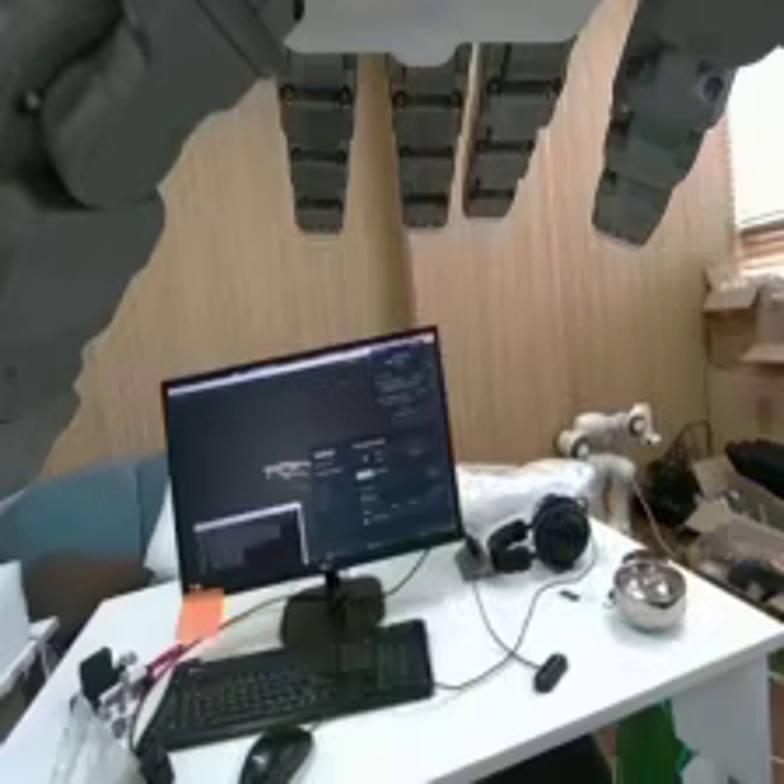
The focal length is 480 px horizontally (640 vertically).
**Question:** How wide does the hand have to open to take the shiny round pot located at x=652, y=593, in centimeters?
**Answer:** 10.7 cm

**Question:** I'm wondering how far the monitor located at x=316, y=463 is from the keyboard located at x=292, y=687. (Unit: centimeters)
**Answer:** 30.5 cm

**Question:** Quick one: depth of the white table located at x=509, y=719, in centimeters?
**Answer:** 64.8 cm

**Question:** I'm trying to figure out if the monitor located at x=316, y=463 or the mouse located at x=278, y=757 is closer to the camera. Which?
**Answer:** the mouse

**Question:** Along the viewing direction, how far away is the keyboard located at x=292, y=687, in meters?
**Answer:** 0.751 m

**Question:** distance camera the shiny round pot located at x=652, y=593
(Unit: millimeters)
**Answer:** 769 mm

